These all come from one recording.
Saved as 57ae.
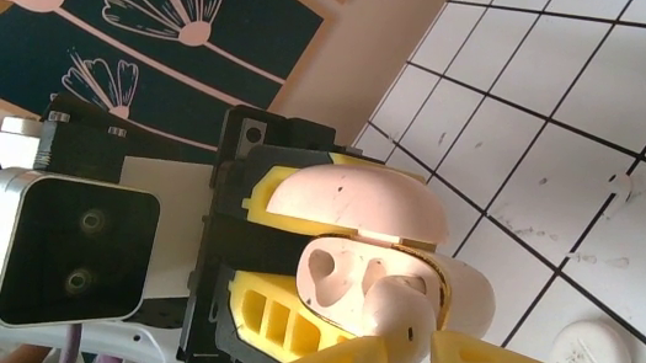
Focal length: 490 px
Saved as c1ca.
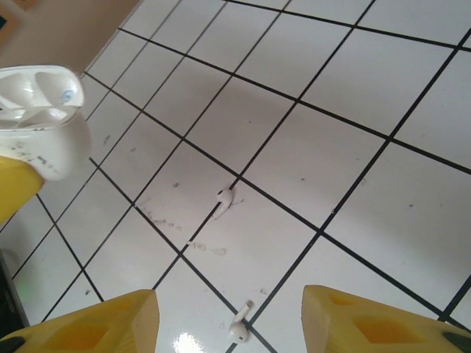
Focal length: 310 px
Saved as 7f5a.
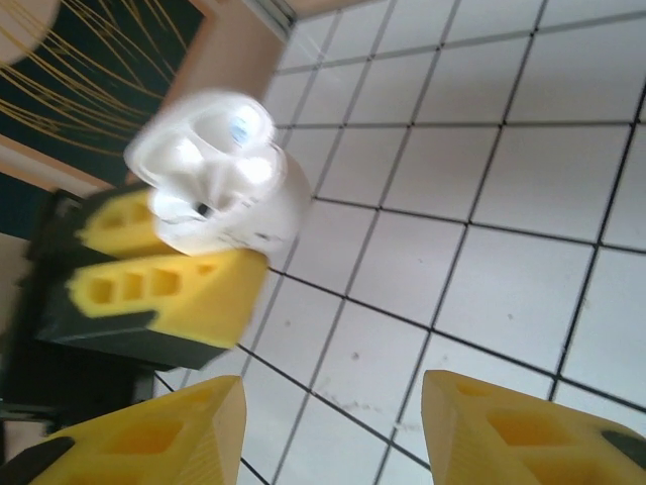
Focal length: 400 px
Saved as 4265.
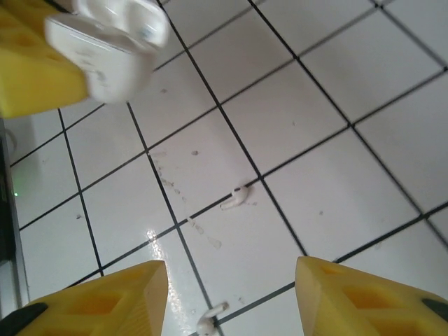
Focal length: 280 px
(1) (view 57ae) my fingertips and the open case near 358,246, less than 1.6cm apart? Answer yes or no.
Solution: no
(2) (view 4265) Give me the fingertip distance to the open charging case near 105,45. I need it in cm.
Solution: 10.4cm
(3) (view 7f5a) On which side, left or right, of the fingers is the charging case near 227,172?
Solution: left
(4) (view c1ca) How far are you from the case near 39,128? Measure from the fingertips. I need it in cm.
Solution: 10.2cm
